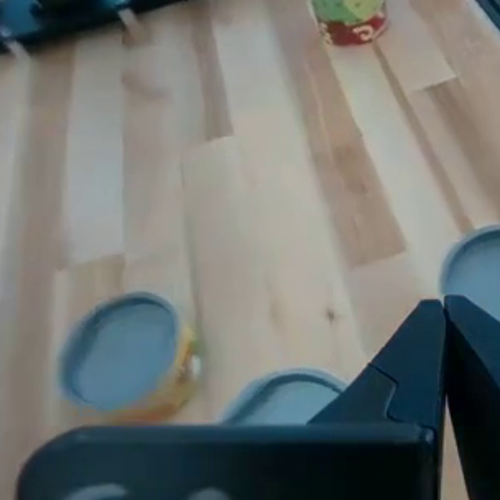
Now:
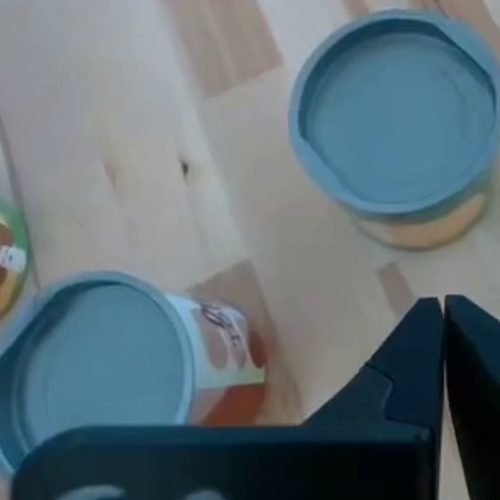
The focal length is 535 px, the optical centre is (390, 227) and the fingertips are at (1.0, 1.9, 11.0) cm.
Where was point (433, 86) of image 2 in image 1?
out of view
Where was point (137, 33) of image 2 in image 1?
[302, 221]
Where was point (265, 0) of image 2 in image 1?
[397, 209]
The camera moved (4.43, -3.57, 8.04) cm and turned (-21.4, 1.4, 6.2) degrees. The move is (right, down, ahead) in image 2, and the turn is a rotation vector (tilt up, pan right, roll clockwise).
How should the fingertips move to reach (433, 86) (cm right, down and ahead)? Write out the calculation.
In image 1: out of view, so can't triangulate
Depth by eye: about 16.3 cm
Right of the camera = (x - centre x) * depth / focal length = (433 - 390) * 16.3 / 535 = 1.3 cm
Down from the camera = (y - centre y) * depth / focal length = (86 - 227) * 16.3 / 535 = -4.3 cm
Offset = (right, down, depth) - fingertips = (1.3, -4.3, 16.3) - (1.0, 1.9, 11.0) = (0.3, -6.2, 5.3) cm
Is that point where the fingertips would close? no
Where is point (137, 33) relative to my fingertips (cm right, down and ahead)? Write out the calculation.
In image 1: (302, 221)
Lens distortion: small
With the camera's turn undone = (302, 221) rotated by (21.4, -1.4, -6.2) degrees = (270, 22)
Shift in x = 270 - 137 = 133 px
Pixels from centre = 270 - 390 = -120 px
Depth = (focal length * move right - pixels from centre * move ahead) / shift = (535 * 4.43 - (-120) * 8.04) / 133 = (2370.05 - (-964.8)) / 133 = 3334.85 / 133 = 25.1 cm
Right of the camera: about -12.0 cm
Down from the camera: about -9.2 cm
Offset = (right, down, depth) - fingertips = (-12.0, -9.2, 25.1) - (1.0, 1.9, 11.0) = (-13.0, -11.1, 14.1) cm
Is that point where the fingertips would close? no
